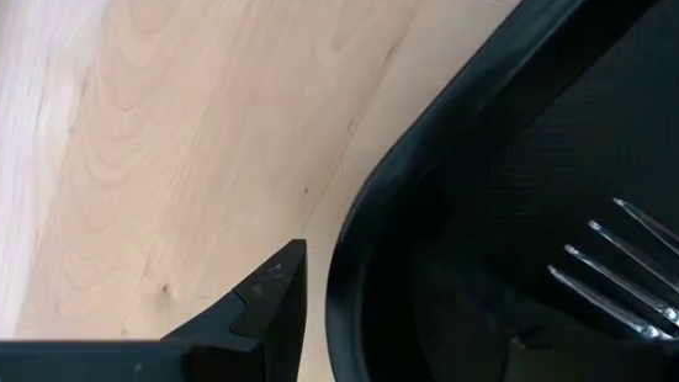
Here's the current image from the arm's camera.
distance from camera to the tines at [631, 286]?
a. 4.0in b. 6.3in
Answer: a
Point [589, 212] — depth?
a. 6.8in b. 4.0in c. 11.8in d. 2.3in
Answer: b
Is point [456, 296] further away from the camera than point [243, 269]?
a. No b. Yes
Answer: a
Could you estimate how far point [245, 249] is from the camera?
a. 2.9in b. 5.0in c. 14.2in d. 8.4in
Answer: b
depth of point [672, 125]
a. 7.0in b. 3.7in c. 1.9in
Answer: b
